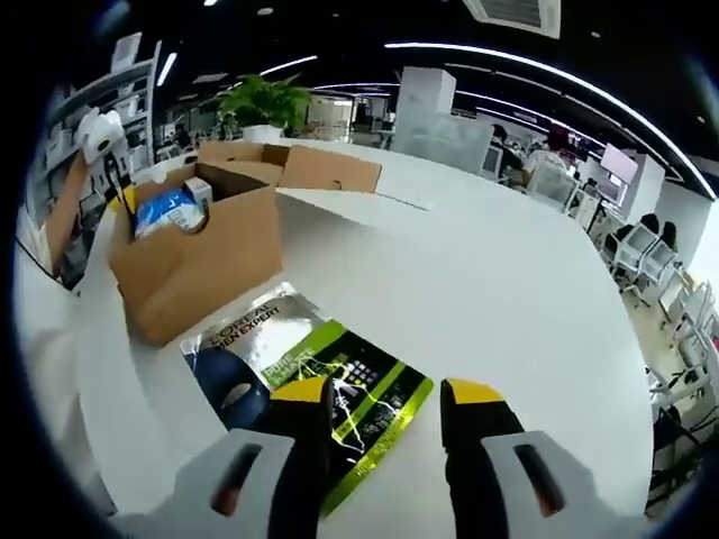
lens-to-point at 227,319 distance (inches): 6.6
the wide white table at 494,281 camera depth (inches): 10.4
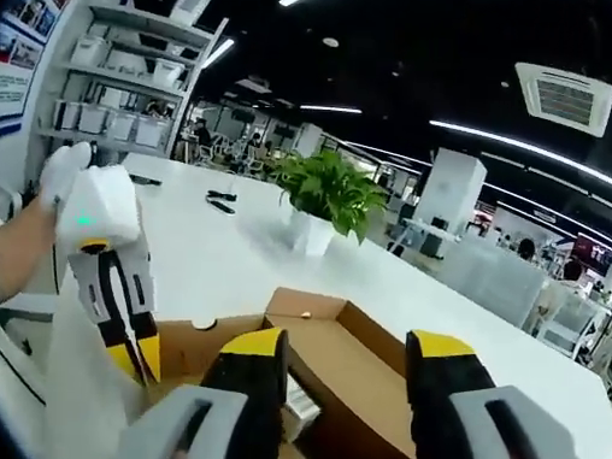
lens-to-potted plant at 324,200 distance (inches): 27.8
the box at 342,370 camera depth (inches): 9.8
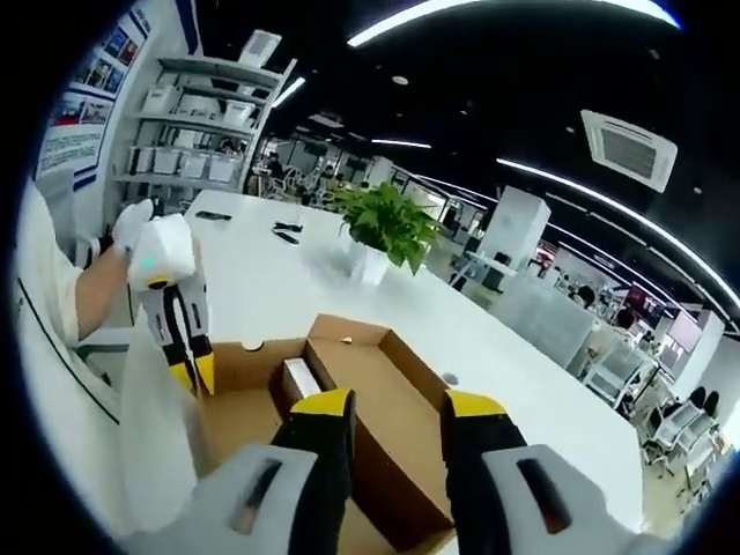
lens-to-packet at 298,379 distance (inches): 10.5
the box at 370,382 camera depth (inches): 11.9
